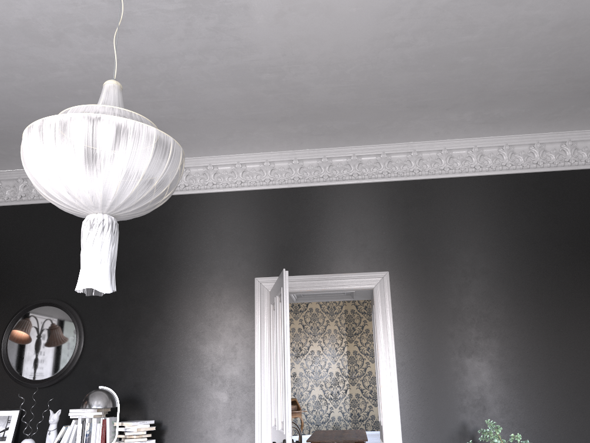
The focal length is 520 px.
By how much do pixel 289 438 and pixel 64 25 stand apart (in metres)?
3.46

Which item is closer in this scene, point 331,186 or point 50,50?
point 50,50

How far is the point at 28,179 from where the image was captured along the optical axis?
6.07m

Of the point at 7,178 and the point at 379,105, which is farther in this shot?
the point at 7,178

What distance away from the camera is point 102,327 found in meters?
5.49

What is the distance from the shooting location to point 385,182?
18.5 feet

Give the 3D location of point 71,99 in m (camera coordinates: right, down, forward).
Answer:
(-1.97, -1.08, 4.64)

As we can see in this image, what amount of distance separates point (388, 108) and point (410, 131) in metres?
0.56

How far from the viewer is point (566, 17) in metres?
3.77

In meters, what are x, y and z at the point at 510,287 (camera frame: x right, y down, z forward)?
(2.15, 0.66, 5.17)

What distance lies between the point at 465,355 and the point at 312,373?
8.70 metres

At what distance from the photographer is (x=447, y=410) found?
4.88 meters

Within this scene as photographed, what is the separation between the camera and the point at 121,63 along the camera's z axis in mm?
4163

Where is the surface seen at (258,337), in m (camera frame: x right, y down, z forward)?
(-0.37, 1.18, 5.25)

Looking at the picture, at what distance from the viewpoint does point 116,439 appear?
465 centimetres

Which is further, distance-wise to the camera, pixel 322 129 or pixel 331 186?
pixel 331 186

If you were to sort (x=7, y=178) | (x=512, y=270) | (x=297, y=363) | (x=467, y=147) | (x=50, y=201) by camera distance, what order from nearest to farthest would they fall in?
(x=50, y=201) → (x=512, y=270) → (x=467, y=147) → (x=7, y=178) → (x=297, y=363)

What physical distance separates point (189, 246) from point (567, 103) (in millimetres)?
4031

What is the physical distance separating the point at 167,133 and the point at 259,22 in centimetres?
193

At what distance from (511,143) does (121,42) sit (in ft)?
13.0

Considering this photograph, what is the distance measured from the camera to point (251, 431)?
5.02 metres

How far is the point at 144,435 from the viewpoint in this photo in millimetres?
4818

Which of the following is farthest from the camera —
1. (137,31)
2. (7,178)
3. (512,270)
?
(7,178)
